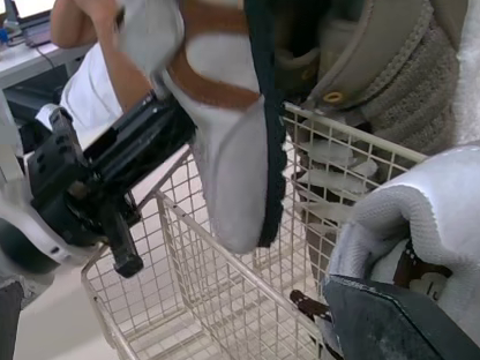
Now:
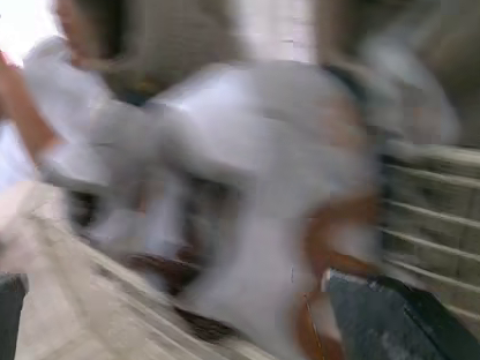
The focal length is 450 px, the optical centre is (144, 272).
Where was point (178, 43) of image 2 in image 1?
[401, 57]
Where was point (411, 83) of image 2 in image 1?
out of view
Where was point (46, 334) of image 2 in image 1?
[146, 299]
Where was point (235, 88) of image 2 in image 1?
out of view
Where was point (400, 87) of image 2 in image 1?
out of view
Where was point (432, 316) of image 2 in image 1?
on the gripper
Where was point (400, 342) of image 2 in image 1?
on the gripper
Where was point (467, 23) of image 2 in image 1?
out of view
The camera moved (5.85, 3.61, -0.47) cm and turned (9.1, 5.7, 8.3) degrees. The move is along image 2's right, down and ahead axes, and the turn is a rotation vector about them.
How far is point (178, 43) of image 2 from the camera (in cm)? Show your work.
Same point in image 1: (401, 57)
Lens distortion: too large to triangulate
Depth by eye ≈ 20.6 cm
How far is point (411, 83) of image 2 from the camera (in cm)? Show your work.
Same point in image 1: out of view, so can't triangulate
Depth by eye ≈ 12.0 cm
